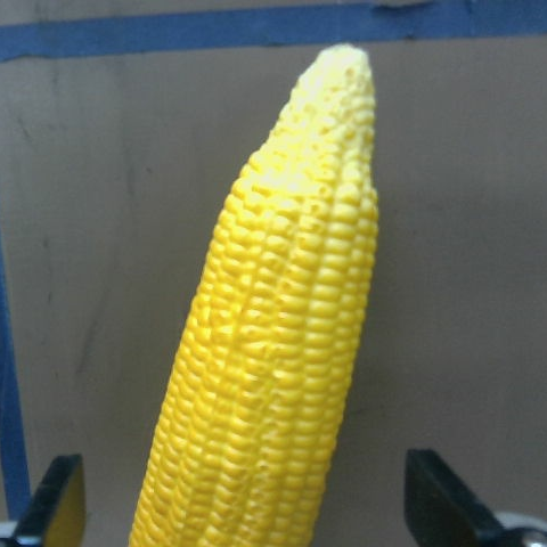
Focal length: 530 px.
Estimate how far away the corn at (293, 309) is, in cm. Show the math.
Physical size ≈ 4.1 cm
Opposite edges: (200, 286), (360, 326)
Size in pixels = √((360 - 200)² + (326 - 286)²) = 165 px
Depth = focal length · physical size / size in pixels = 530 · 4.1 / 165 = 13.2 cm
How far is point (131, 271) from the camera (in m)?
0.167
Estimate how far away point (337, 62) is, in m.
0.128
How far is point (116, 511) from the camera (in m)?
0.189
